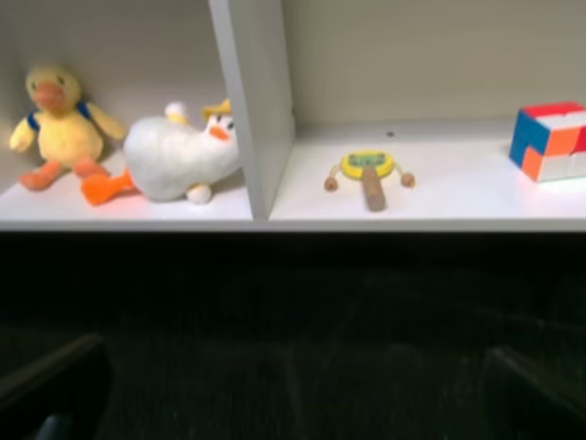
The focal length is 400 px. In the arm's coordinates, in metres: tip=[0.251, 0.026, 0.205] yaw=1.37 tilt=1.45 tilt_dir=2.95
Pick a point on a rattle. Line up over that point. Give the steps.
Rattle: at (368, 175)
Where the gripper would land: below the picture
Error right in the picture: about 0.046 m
Error up in the picture: about 0.262 m
Picture right, in the arm's axes = (cos(yaw), sin(yaw)) = (cos(1.37), sin(1.37)) = (0.199, 0.980)
Picture up, in the arm's axes = (-sin(yaw), cos(yaw)) = (-0.980, 0.199)
Move = error right * picture right + error up * picture up = 0.046 * (0.199, 0.980) + 0.262 * (-0.980, 0.199) = (-0.248, 0.097) m
New position = tip + move = (0.251, 0.026) + (-0.248, 0.097) = (0.003, 0.123) m
Distance to move = sqrt((-0.248)^2 + 0.097^2) = 0.266 m
Lined up already (within 0.02 m)? 0.266 >= 0.02, so no
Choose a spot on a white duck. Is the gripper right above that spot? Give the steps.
White duck: at (176, 155)
Where the gripper would land: below the picture
Error right in the picture: about -0.120 m
Error up in the picture: about 0.251 m
Picture right, in the arm's axes = (cos(yaw), sin(yaw)) = (cos(1.37), sin(1.37)) = (0.199, 0.980)
Picture up, in the arm's axes = (-sin(yaw), cos(yaw)) = (-0.980, 0.199)
Move = error right * picture right + error up * picture up = -0.120 * (0.199, 0.980) + 0.251 * (-0.980, 0.199) = (-0.270, -0.068) m
New position = tip + move = (0.251, 0.026) + (-0.270, -0.068) = (-0.019, -0.042) m
Distance to move = sqrt((-0.270)^2 + (-0.068)^2) = 0.278 m
Lined up (within 0.02 m)? 0.278 >= 0.02, so no
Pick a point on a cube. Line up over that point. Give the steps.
Cube: at (558, 138)
Where the gripper would land: below the picture
Error right in the picture: about 0.198 m
Error up in the picture: about 0.243 m
Picture right, in the arm's axes = (cos(yaw), sin(yaw)) = (cos(1.37), sin(1.37)) = (0.199, 0.980)
Picture up, in the arm's axes = (-sin(yaw), cos(yaw)) = (-0.980, 0.199)
Move = error right * picture right + error up * picture up = 0.198 * (0.199, 0.980) + 0.243 * (-0.980, 0.199) = (-0.199, 0.242) m
New position = tip + move = (0.251, 0.026) + (-0.199, 0.242) = (0.052, 0.268) m
Distance to move = sqrt((-0.199)^2 + 0.242^2) = 0.313 m
Lined up already (within 0.02 m)? 0.313 >= 0.02, so no
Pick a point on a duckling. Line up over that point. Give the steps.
Duckling: at (57, 128)
Where the gripper would land: below the picture
Error right in the picture: about -0.277 m
Error up in the picture: about 0.342 m
Picture right, in the arm's axes = (cos(yaw), sin(yaw)) = (cos(1.37), sin(1.37)) = (0.199, 0.980)
Picture up, in the arm's axes = (-sin(yaw), cos(yaw)) = (-0.980, 0.199)
Move = error right * picture right + error up * picture up = -0.277 * (0.199, 0.980) + 0.342 * (-0.980, 0.199) = (-0.390, -0.203) m
New position = tip + move = (0.251, 0.026) + (-0.390, -0.203) = (-0.139, -0.177) m
Distance to move = sqrt((-0.390)^2 + (-0.203)^2) = 0.440 m
Lined up already (within 0.02 m)? 0.440 >= 0.02, so no
